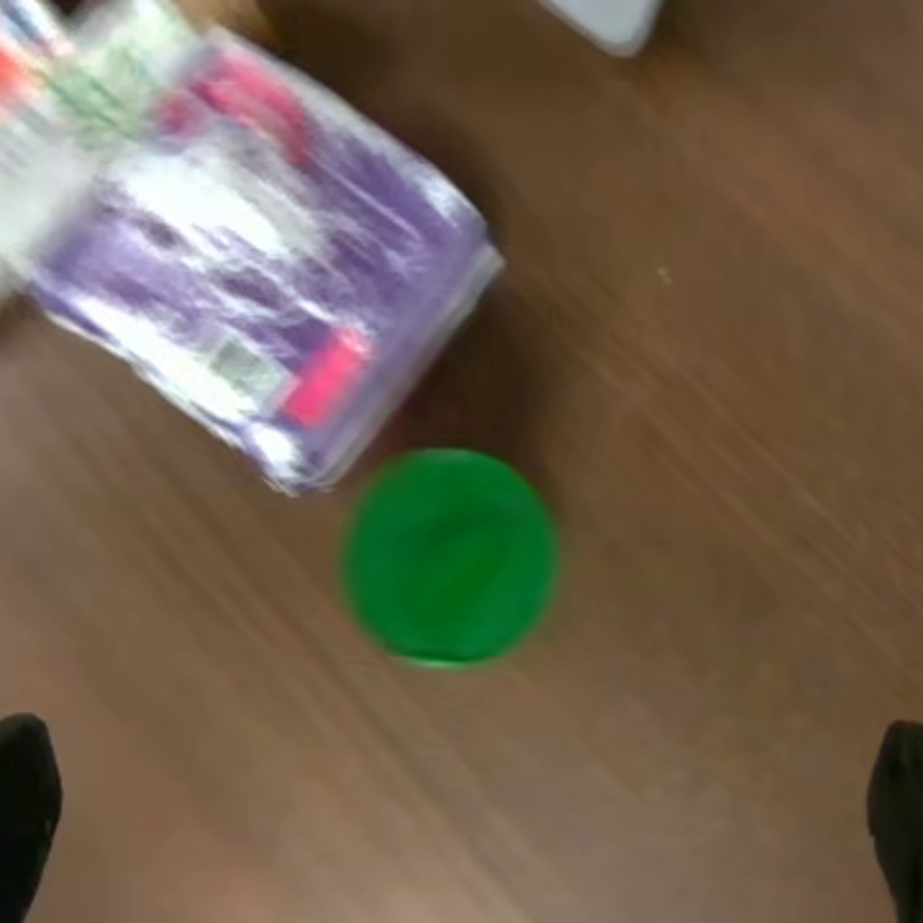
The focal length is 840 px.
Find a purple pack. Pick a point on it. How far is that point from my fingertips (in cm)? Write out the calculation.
Where the fingertips would meet: at (457, 764), depth: about 9.5 cm
Purple pack: at (270, 260), depth: about 28.6 cm
Ahead = object depth - fingertip depth = 28.6 - 9.5 = 19.1 cm
Right of the fingertips: about -6.5 cm
Down from the fingertips: about -10.3 cm
Distance = sqrt(ahead^2 + right^2 + down^2) = sqrt(19.1^2 + (-6.5)^2 + (-10.3)^2) = 22.7 cm
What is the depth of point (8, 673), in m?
0.332
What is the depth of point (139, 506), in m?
0.339
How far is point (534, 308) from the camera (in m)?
0.341
